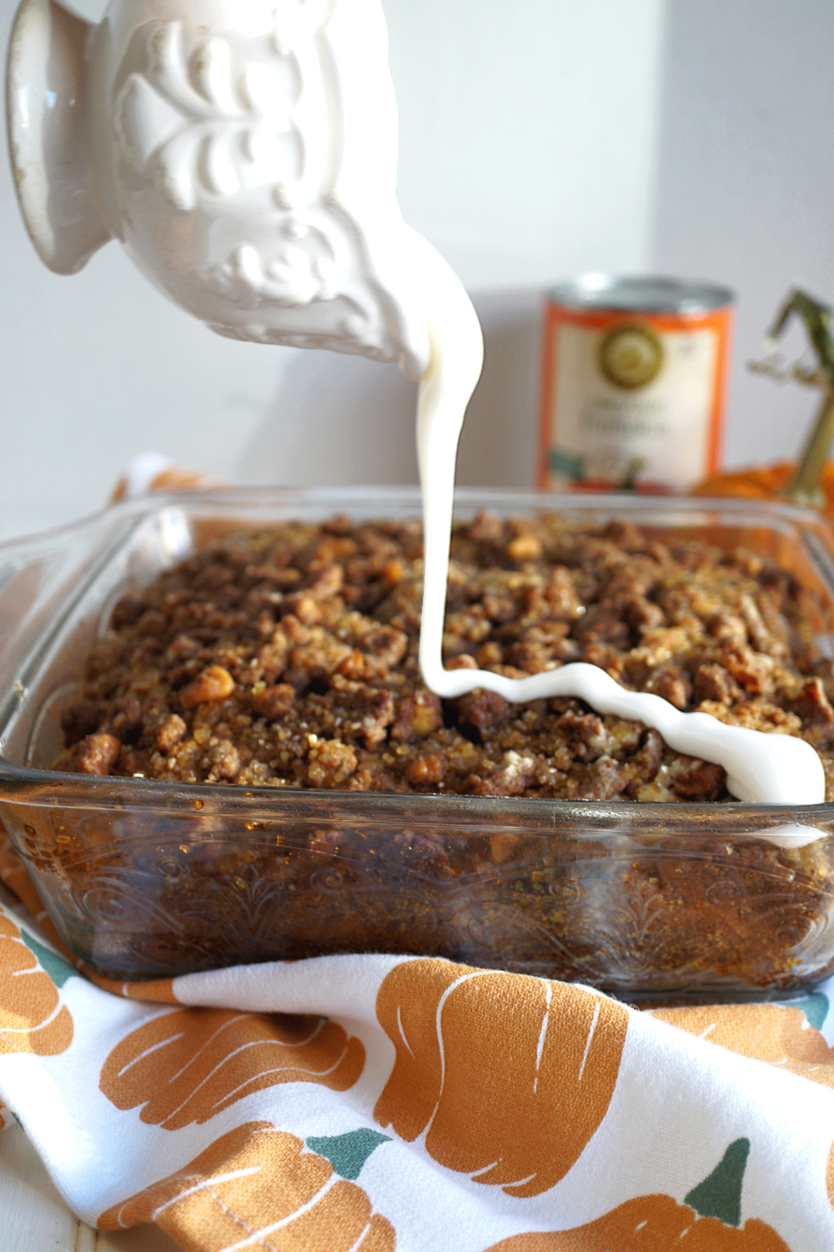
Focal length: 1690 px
How far does the metal can lid at pixel (x=641, y=294) sit from the canned pumpkin can at pixel (x=634, y=382)? Report lengths in m. 0.045
Tell me how wide the canned pumpkin can is. Report lengths in m. 0.076
What is the length of the metal can lid at its widest or tallest, whichever is longer? Report lengths in m. 0.075
